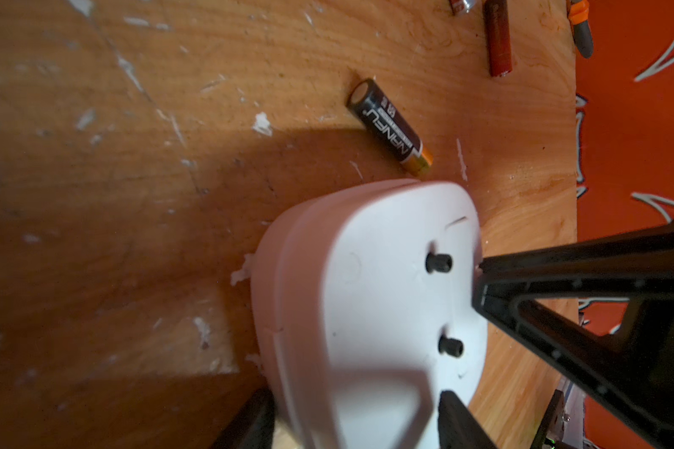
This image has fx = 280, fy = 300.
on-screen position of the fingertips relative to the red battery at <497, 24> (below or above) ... below
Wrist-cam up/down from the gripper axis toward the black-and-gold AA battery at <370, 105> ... up
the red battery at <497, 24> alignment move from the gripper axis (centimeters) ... right 10.0; up 12.8
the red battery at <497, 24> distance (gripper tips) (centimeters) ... 24.5
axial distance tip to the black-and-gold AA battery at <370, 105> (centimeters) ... 6.1
